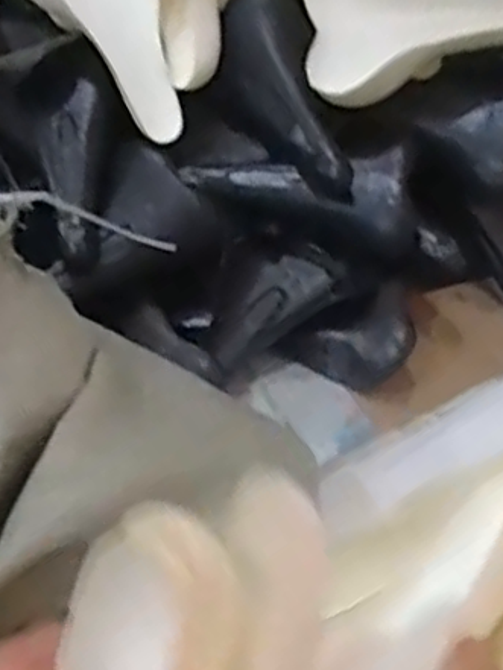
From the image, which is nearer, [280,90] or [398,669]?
[398,669]

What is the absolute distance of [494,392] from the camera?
0.79m

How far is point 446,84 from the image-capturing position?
0.96 metres

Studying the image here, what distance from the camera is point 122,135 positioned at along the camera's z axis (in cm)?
94.3

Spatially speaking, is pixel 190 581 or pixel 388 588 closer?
pixel 190 581

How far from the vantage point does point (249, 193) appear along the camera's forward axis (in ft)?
3.00

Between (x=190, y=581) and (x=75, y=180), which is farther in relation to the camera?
(x=75, y=180)

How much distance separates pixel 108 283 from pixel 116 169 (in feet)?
0.40

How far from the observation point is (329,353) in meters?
0.89

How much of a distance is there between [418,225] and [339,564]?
45.4 centimetres

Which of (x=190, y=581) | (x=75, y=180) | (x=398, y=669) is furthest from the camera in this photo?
(x=75, y=180)

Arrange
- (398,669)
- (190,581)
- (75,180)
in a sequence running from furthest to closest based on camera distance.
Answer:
(75,180)
(398,669)
(190,581)

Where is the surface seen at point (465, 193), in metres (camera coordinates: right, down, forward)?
(0.215, -0.140, 0.913)

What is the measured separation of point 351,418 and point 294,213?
211 mm

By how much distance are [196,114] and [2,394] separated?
423mm

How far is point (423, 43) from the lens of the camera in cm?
88.8

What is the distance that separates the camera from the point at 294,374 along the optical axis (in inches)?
35.00

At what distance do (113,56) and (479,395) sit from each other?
493 mm

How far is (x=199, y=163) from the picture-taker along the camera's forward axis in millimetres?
930

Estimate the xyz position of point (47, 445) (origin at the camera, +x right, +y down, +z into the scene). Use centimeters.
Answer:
(-13.3, 7.3, 59.0)

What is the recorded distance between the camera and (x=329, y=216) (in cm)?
88.9

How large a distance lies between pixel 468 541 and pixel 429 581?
0.111 feet

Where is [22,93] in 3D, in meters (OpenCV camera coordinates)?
(-0.238, -0.249, 0.967)
